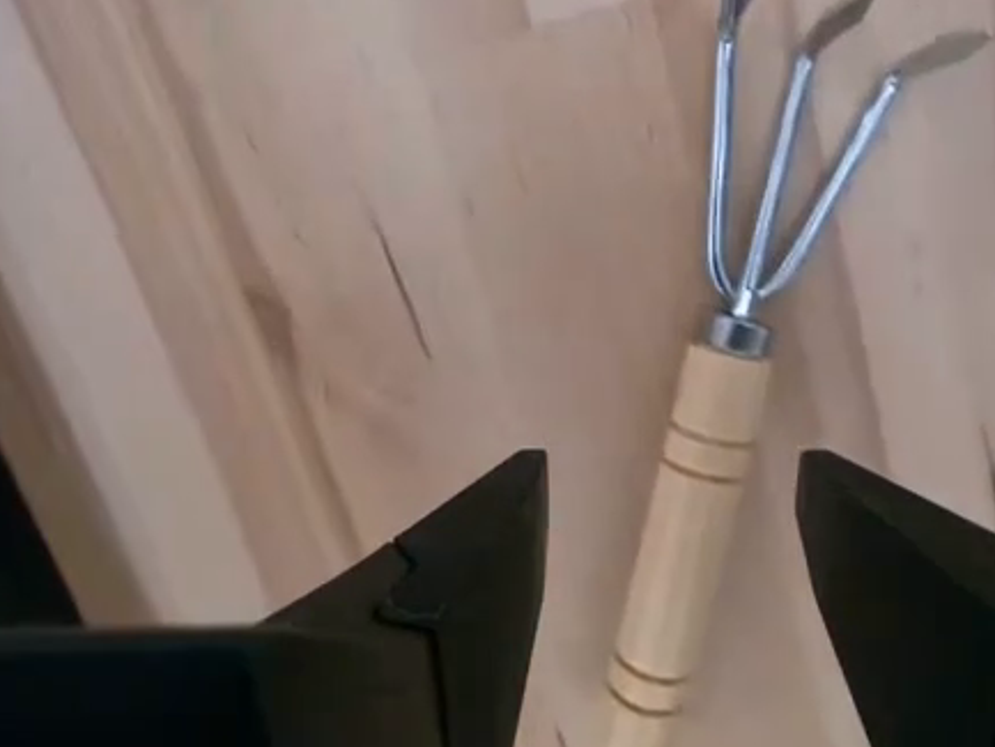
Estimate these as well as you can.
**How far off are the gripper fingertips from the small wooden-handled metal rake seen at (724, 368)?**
3.4 cm from the fingertips.

